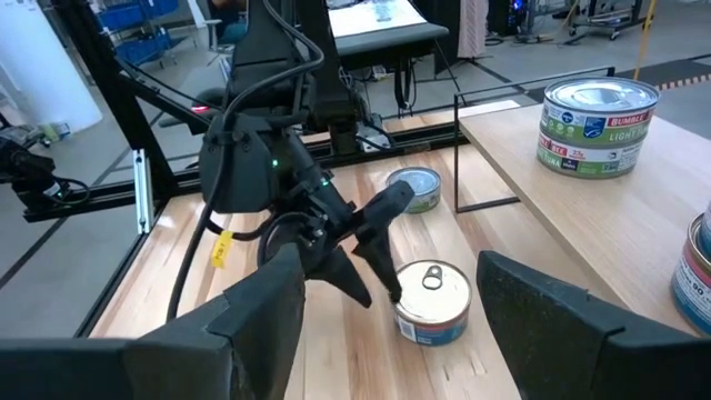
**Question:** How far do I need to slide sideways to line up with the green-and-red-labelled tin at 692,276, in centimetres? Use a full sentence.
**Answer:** Seen from the wrist camera, the green-and-red-labelled tin at 692,276 is offset from the fingertips by 16.6 cm right.

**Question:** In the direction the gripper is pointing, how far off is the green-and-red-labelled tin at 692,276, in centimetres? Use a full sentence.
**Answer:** In the gripper's forward direction, the gap from the tips to the green-and-red-labelled tin at 692,276 measures 6.8 cm.

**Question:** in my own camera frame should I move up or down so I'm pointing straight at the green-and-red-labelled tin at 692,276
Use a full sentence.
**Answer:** To face the green-and-red-labelled tin at 692,276 head-on, the arm should shift in its camera frame down.

